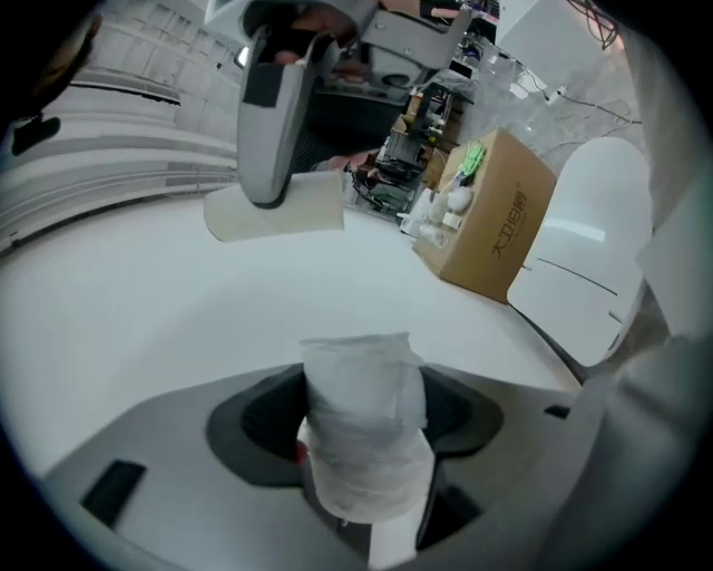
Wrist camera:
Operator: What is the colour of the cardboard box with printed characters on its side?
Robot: The cardboard box is brown.
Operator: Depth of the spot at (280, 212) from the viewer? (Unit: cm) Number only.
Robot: 9.3
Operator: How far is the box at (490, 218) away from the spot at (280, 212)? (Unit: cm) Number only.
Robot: 88.8
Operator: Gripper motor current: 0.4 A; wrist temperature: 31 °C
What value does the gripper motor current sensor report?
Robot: The gripper motor current is 0.4 A.
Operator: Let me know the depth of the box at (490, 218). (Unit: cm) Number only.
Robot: 63.1
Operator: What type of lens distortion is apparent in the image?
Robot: Wide-angle fisheye distortion
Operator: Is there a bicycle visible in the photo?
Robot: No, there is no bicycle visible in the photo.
